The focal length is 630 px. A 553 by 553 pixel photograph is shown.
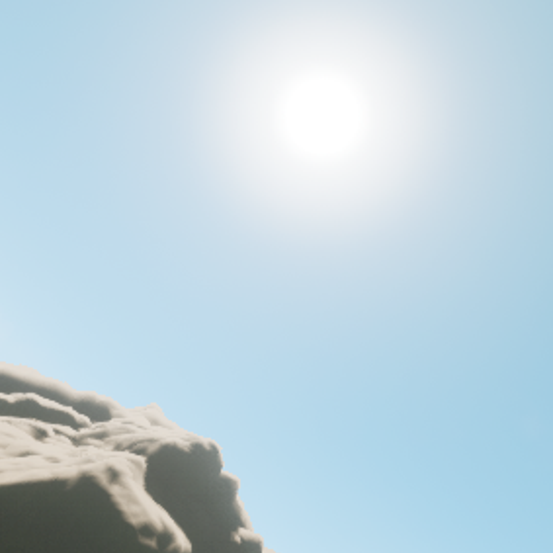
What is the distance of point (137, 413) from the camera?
81762 millimetres

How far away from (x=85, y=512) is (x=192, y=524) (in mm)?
14184

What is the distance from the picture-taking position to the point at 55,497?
42898 mm

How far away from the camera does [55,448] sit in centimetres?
5155

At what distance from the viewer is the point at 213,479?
208 feet

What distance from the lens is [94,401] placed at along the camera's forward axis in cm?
7016

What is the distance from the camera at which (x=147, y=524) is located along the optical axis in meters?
44.9

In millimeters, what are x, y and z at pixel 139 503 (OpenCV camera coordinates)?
(-9787, 17143, 46262)

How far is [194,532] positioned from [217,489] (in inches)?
338

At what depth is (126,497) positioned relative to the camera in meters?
45.8

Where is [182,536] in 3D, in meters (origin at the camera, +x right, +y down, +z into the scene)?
(-7.05, 20.57, 47.85)

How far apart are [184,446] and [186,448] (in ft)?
1.11

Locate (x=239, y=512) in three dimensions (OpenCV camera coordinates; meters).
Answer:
(-3.75, 25.87, 65.48)

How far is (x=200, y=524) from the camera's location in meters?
56.5

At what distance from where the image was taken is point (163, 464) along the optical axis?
55.8 metres

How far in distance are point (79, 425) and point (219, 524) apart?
16.8 metres
